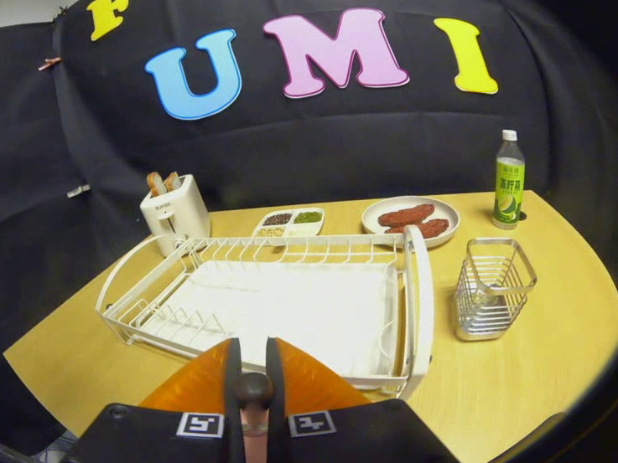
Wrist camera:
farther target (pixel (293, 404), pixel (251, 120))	Pixel (251, 120).
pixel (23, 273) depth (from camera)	19.2 in.
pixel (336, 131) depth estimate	26.5 in.
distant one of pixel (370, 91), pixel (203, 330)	Pixel (370, 91).
